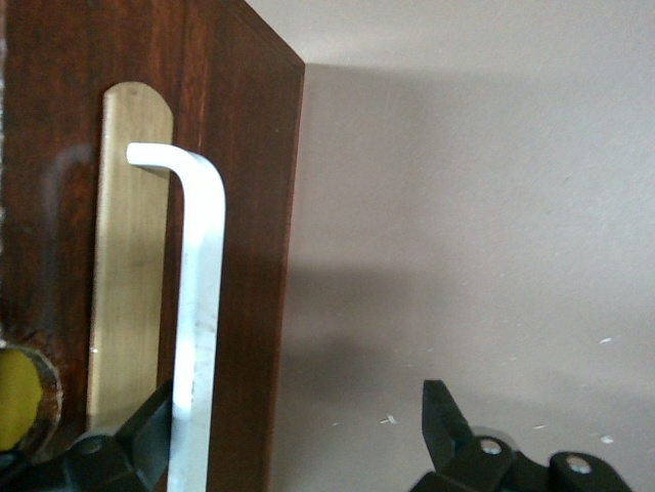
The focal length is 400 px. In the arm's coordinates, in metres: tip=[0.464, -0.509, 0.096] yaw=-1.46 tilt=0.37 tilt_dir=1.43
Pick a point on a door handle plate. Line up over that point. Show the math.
Door handle plate: pixel (128, 257)
Going straight down, the gripper lands at: (372, 342)
Gap right in the picture ≈ -0.049 m
Gap up in the picture ≈ 0.061 m
Picture right, in the arm's axes = (cos(yaw), sin(yaw)) = (cos(-1.46), sin(-1.46)) = (0.111, -0.994)
Picture up, in the arm's axes = (-sin(yaw), cos(yaw)) = (0.994, 0.111)
Move = gap right * picture right + gap up * picture up = -0.049 * (0.111, -0.994) + 0.061 * (0.994, 0.111) = (0.055, 0.055) m
Target = tip + move = (0.464, -0.509) + (0.055, 0.055) = (0.519, -0.454) m
Distance to move = sqrt(0.055^2 + 0.055^2) = 0.078 m
Lined up before the move (within 0.02 m)? 0.078 >= 0.02, so no
